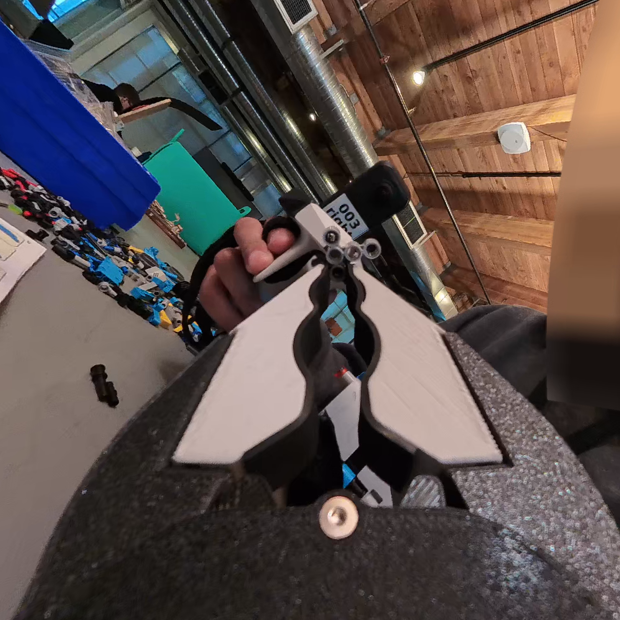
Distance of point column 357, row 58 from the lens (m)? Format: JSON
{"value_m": 3.685}
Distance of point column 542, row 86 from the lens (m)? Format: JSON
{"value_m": 2.421}
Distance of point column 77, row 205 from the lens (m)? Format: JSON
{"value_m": 0.459}
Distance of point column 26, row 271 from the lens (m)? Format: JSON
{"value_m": 0.256}
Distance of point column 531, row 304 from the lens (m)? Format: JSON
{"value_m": 3.987}
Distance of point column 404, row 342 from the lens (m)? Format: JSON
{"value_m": 0.090}
